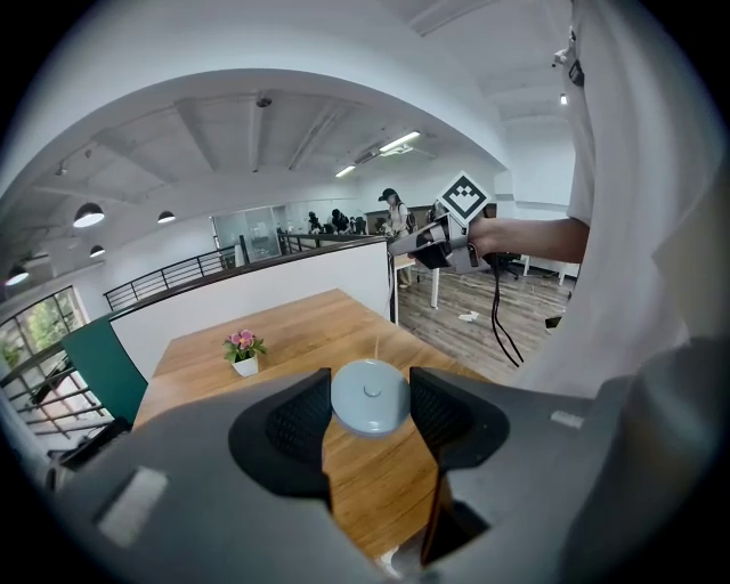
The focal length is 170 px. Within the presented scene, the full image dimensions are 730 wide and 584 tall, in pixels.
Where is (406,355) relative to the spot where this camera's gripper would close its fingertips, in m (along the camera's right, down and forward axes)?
(0.112, 0.155, 0.390)

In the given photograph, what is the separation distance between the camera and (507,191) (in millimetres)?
2845

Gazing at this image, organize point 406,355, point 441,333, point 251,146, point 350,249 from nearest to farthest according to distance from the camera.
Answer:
1. point 406,355
2. point 350,249
3. point 441,333
4. point 251,146

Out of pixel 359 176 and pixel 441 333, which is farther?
pixel 359 176

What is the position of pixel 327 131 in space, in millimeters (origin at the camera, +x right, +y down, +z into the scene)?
(-934, -3670, 3168)

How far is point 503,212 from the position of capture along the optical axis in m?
3.101

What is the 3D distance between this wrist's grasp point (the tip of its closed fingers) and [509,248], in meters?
0.286

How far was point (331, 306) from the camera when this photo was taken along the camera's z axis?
83.6cm

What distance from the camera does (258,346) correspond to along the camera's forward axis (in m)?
0.444

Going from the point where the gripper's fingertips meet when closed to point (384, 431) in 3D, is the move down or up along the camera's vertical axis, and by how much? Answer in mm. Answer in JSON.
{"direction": "down", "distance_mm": 20}

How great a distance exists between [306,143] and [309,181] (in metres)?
1.739

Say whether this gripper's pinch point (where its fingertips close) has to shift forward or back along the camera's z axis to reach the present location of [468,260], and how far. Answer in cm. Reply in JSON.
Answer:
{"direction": "forward", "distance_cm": 15.5}

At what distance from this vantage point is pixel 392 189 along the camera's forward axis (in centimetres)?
227.9

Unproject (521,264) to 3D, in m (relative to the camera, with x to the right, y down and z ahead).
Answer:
(3.478, -0.530, 3.099)

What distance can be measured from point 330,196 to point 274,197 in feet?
6.301

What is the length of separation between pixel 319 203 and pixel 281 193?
1339mm

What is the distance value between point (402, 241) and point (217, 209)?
6043mm

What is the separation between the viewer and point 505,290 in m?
2.365

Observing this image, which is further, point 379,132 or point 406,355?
point 379,132

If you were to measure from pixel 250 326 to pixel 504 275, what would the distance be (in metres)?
3.972

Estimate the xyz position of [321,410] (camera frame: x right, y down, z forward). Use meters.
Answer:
(-0.023, 0.060, 0.072)

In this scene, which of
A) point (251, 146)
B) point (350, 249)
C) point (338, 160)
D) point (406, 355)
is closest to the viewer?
point (406, 355)

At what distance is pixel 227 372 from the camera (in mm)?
435

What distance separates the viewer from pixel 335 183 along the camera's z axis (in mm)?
5586

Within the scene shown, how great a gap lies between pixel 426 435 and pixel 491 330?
6.734 ft

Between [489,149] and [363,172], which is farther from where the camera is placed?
[363,172]

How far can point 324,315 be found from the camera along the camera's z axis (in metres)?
0.758
